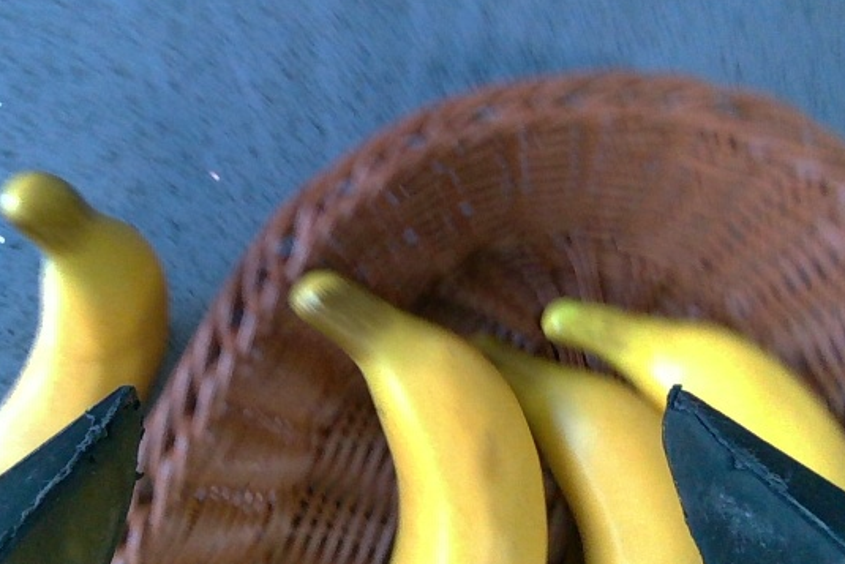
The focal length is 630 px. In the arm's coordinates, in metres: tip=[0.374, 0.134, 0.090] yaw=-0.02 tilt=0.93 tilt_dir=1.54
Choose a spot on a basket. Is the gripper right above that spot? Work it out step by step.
Basket: at (683, 196)
Spot straight below the gripper: (363, 477)
Offset right in the image: about 0.100 m
Offset up in the image: about 0.082 m
Image right, in the arm's axes = (cos(yaw), sin(yaw)) = (cos(-0.02), sin(-0.02)) = (1.000, -0.020)
Image up, in the arm's axes = (-sin(yaw), cos(yaw)) = (0.020, 1.000)
Move = offset right * image right + offset up * image up = 0.100 * (1.000, -0.020) + 0.082 * (0.020, 1.000) = (0.102, 0.080) m
Goal = tip + move = (0.374, 0.134) + (0.102, 0.080) = (0.476, 0.214) m
Length of the move = sqrt(0.102^2 + 0.080^2) = 0.130 m
Lined up (within 0.02 m)? 0.130 >= 0.02, so no
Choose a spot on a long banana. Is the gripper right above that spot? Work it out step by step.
Long banana: at (660, 353)
Spot straight below the gripper: (363, 477)
Offset right in the image: about 0.096 m
Offset up in the image: about 0.038 m
Image right, in the arm's axes = (cos(yaw), sin(yaw)) = (cos(-0.02), sin(-0.02)) = (1.000, -0.020)
Image up, in the arm's axes = (-sin(yaw), cos(yaw)) = (0.020, 1.000)
Move = offset right * image right + offset up * image up = 0.096 * (1.000, -0.020) + 0.038 * (0.020, 1.000) = (0.097, 0.036) m
Goal = tip + move = (0.374, 0.134) + (0.097, 0.036) = (0.471, 0.170) m
Length of the move = sqrt(0.097^2 + 0.036^2) = 0.103 m
Lined up (within 0.02 m)? 0.103 >= 0.02, so no
